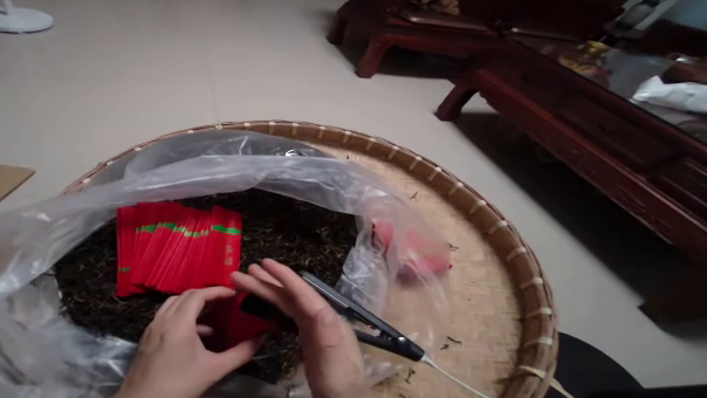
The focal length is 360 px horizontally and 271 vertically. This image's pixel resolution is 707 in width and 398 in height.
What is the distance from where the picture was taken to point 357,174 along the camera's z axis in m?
0.451

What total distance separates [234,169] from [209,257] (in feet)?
0.458

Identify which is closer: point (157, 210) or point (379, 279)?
point (157, 210)

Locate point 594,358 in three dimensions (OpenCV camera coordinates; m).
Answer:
(0.608, 0.543, 1.153)

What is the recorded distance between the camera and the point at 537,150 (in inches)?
66.41

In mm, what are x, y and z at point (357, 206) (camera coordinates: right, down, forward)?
(2, 11, 468)

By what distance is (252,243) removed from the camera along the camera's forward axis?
0.463 meters

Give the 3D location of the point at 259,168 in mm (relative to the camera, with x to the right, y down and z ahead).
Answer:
(-110, -48, 410)

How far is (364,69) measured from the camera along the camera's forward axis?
77.99 inches

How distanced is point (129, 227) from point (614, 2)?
3.687 meters

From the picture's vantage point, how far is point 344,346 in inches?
9.74

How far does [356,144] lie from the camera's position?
743 mm

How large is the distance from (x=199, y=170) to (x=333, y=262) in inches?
9.02

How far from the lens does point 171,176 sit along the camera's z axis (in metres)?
0.355

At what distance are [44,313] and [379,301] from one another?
1.213 feet

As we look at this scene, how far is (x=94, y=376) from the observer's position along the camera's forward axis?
0.310 meters

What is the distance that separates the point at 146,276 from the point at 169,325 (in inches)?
3.98

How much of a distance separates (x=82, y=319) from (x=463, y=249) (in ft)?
1.798

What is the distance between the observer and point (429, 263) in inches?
19.71
